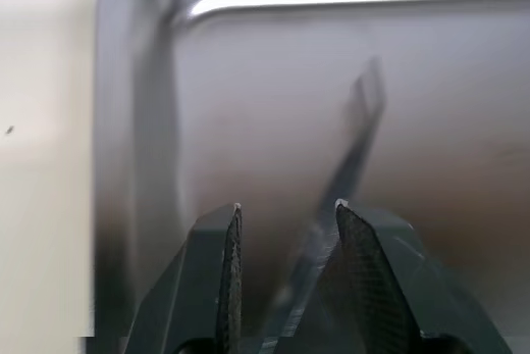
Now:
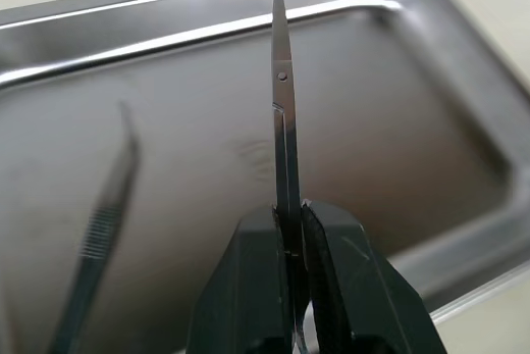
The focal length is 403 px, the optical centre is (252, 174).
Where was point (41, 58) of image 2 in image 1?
out of view
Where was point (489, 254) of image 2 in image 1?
out of view
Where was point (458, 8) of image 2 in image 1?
out of view
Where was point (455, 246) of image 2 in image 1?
out of view
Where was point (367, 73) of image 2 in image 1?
out of view
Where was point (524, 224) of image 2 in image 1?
out of view
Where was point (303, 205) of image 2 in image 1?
on the gripper
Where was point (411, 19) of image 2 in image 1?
out of view
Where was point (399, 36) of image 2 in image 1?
out of view
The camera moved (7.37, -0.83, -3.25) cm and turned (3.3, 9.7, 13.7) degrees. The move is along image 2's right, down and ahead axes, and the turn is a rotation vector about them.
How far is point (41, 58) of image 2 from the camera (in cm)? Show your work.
Same point in image 1: out of view, so can't triangulate
Depth by eye: about 21.8 cm
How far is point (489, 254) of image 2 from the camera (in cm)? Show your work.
Same point in image 1: out of view, so can't triangulate
Depth by eye: about 20.2 cm
